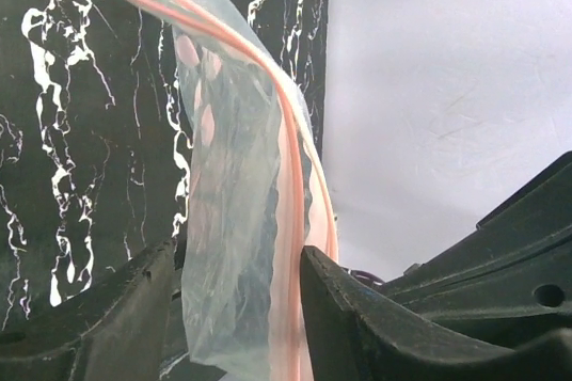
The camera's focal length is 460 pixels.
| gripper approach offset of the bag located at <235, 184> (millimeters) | 19 |
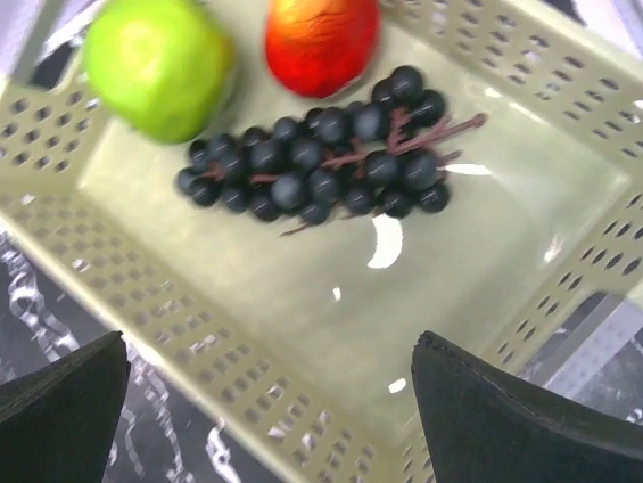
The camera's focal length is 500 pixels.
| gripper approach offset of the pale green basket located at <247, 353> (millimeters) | 72 |
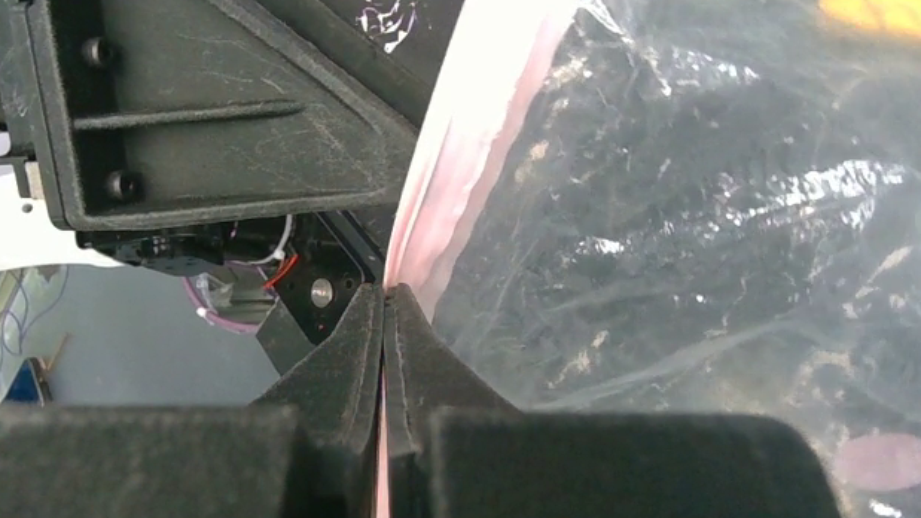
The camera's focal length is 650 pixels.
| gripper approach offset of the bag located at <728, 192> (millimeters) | 118 |
